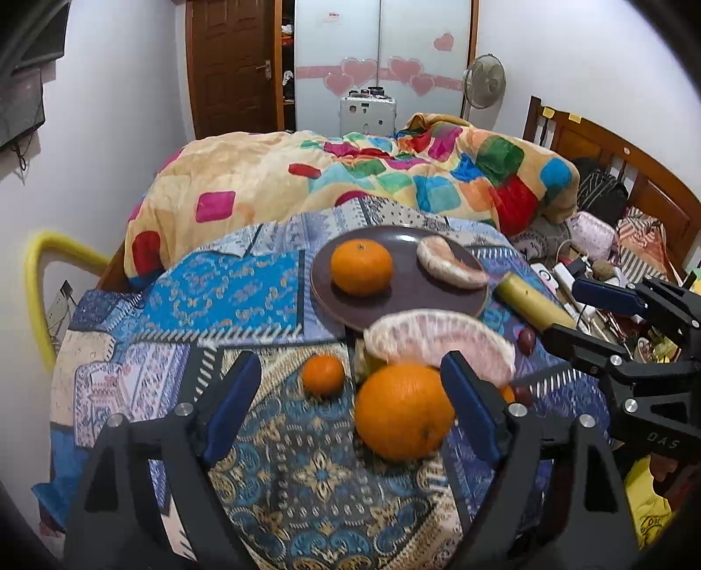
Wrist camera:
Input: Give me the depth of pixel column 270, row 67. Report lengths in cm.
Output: 174.7 cm
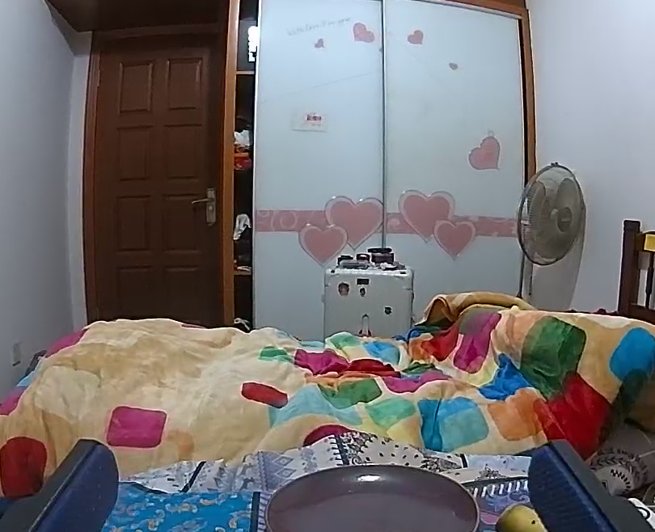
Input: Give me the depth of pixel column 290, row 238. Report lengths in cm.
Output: 229.9 cm
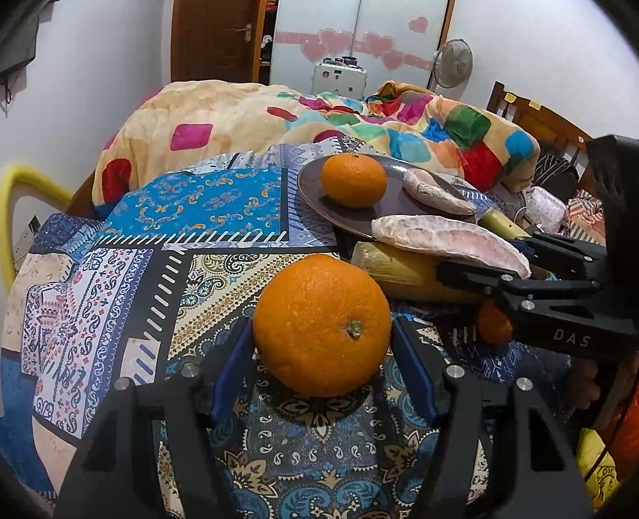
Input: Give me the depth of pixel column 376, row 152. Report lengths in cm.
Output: 47.4 cm
